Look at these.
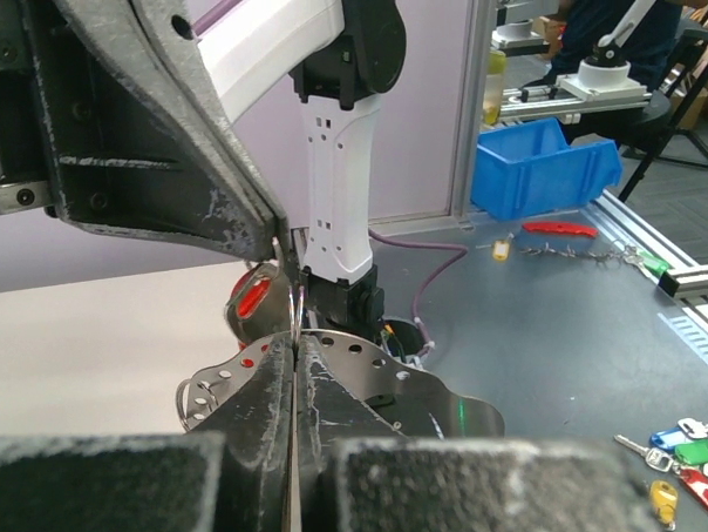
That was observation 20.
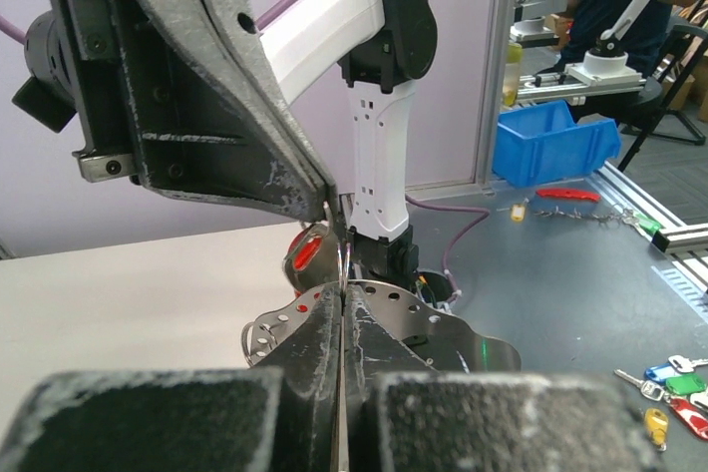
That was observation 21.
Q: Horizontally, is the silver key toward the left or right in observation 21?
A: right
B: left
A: A
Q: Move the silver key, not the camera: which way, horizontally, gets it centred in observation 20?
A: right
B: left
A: B
